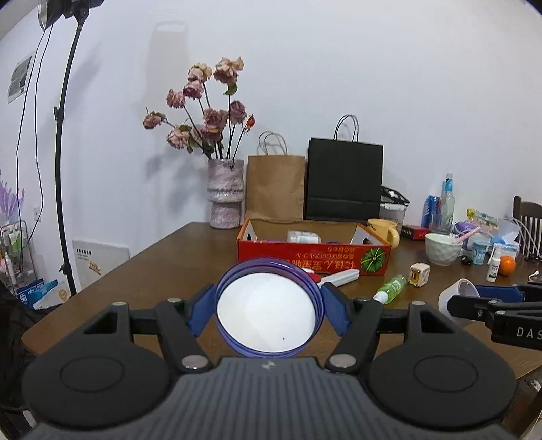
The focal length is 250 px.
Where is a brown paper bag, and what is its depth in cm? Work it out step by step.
Pixel: (275, 177)
Edges: (246, 174), (304, 177)
Span in pixels = √((304 - 246)² + (177 - 174)²) = 58 px
Physical span ≈ 20.7 cm
Depth = focal length · physical span / span in pixels = 250 · 20.7 / 58 = 89.2 cm
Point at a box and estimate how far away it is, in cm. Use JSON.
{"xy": [373, 253], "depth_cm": 50.5}
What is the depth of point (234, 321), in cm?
13.8
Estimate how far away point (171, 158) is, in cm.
94.7
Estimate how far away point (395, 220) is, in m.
0.821
